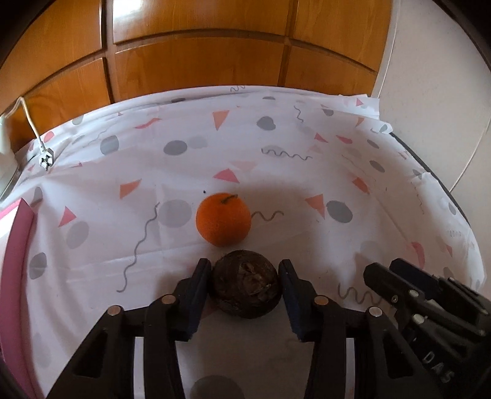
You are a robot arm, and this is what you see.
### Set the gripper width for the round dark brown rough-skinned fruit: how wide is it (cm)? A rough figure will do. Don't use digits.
four centimetres

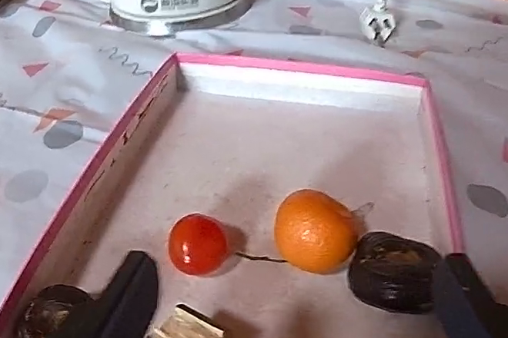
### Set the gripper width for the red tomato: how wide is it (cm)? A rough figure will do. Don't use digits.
three centimetres

